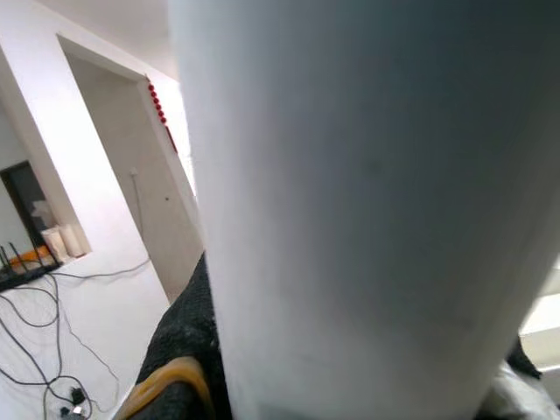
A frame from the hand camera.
Input: In this picture, how far from the camera is the spot at (451, 353)? Use m. Number only.
Output: 0.068
Input: how far away is the spot at (332, 174) from the camera in this shot
Use m. Number only.
Output: 0.062
Input: Quick one: depth of the spot at (404, 339)? Use m. Number only.
Output: 0.067
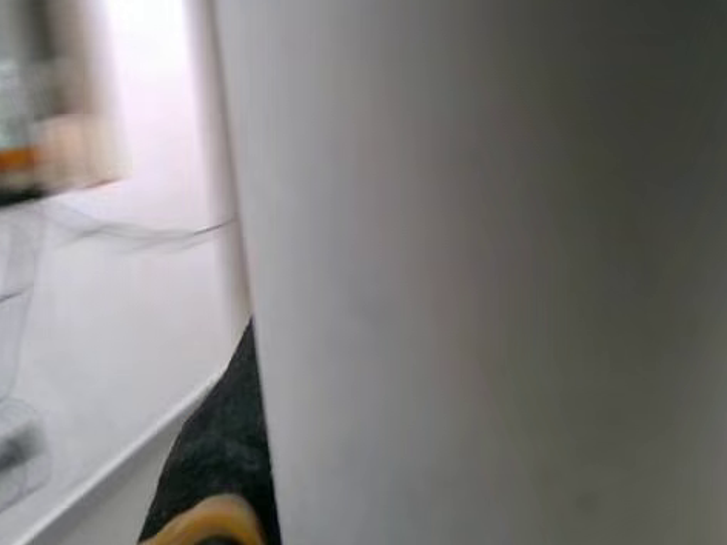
Input: In this picture, how far from the camera is the spot at (700, 334)? Use m. Number only.
Output: 0.062
Input: how far away is the spot at (487, 262) from the camera in this shot
Use m. Number only.
Output: 0.063
Input: Quick one: depth of the spot at (375, 511)? Use m. Number only.
Output: 0.074
